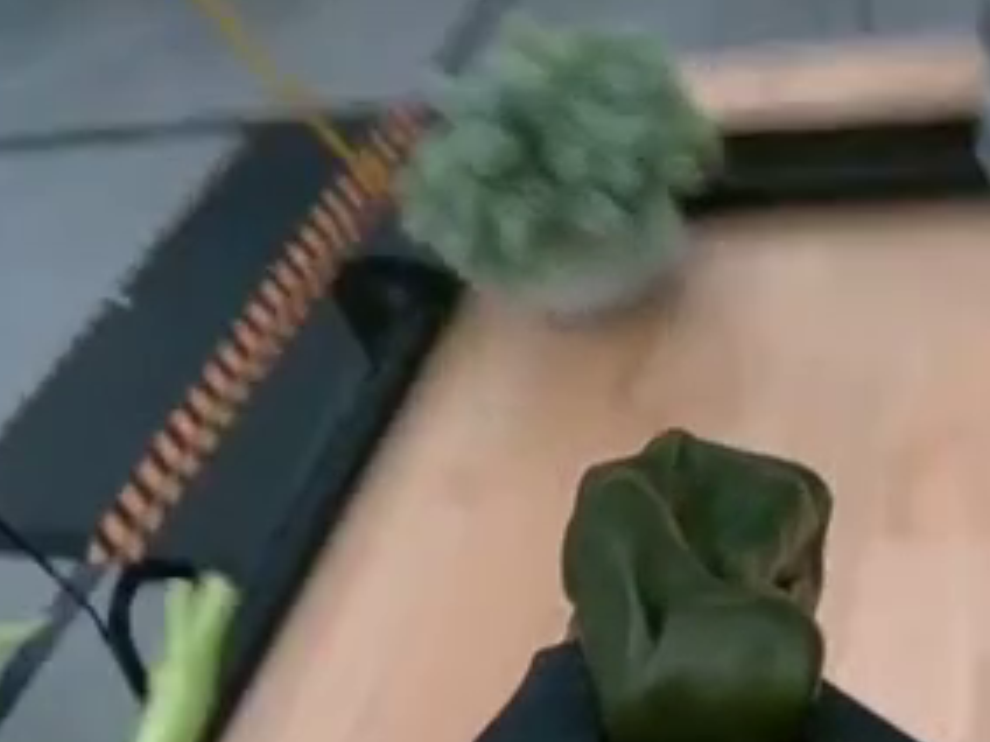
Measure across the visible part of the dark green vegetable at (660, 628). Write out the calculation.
Real size ≈ 2.1 cm
Endpoints: (571, 624), (820, 636)
Apparent size = sqrt((820 - 571)^2 + (636 - 624)^2) = 249 px
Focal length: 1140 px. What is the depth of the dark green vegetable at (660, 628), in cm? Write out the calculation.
Depth = focal length * real size / apparent size = 1140 * 2.1 / 249 = 9.6 cm
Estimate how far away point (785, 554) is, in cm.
10.2
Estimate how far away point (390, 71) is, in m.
2.970
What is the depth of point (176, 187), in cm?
282.1
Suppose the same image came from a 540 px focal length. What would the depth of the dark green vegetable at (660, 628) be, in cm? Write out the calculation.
Depth = focal length * real size / apparent size = 540 * 2.1 / 249 = 4.6 cm
